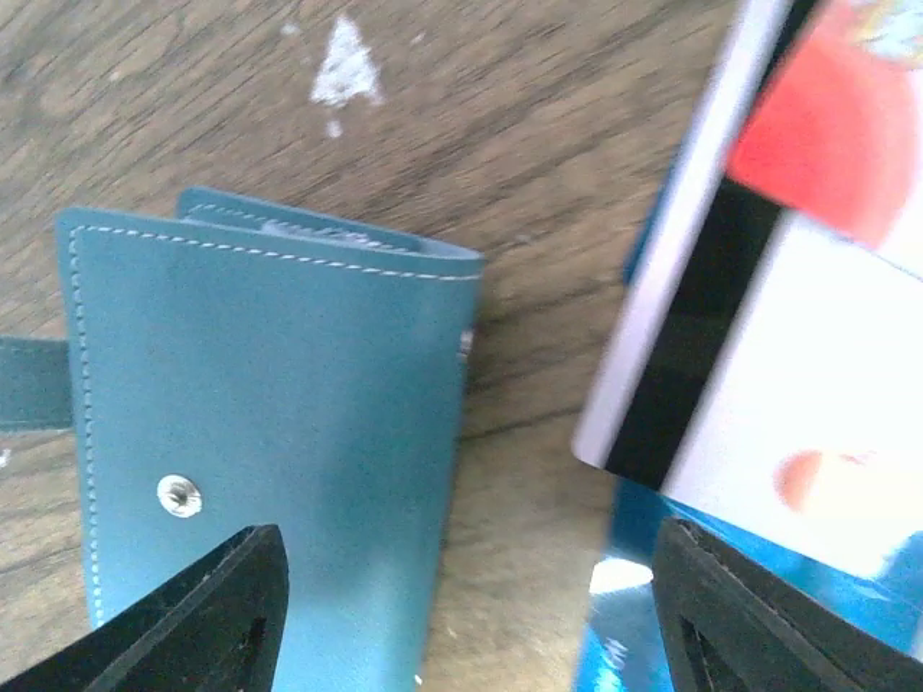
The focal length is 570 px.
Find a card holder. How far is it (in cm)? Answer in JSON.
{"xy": [274, 433], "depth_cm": 9.9}
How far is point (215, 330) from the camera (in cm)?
9.6
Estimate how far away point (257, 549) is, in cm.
8.2
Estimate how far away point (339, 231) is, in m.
0.114
